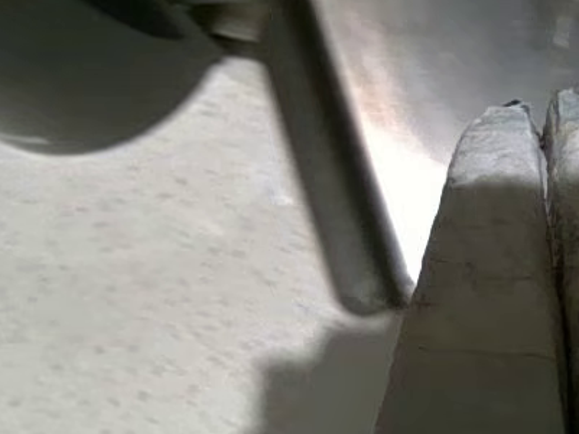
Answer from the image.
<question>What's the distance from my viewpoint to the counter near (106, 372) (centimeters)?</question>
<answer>That's 41.5 centimeters.</answer>
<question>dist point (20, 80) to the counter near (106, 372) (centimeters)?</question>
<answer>Somewhere around 12.7 centimeters.</answer>
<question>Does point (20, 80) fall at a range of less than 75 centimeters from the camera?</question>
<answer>Yes.</answer>
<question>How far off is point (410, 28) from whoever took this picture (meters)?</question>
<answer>Approximately 0.662 meters.</answer>
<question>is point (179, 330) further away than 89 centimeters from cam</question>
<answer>No.</answer>
